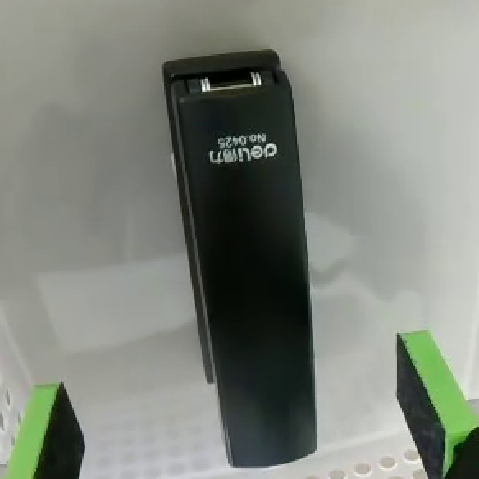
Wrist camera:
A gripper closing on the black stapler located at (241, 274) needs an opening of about 0.030 m.
